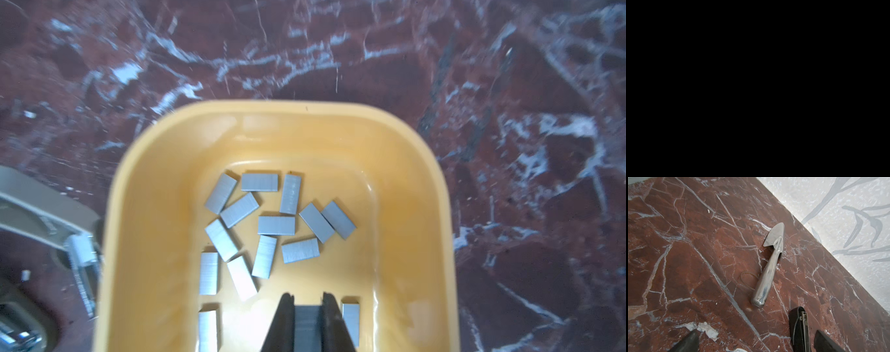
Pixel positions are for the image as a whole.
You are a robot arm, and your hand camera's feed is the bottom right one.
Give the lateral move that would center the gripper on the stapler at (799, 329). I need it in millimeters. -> right: 85
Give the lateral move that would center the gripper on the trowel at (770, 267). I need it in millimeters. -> right: 31
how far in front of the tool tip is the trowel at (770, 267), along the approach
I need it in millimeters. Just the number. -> 153
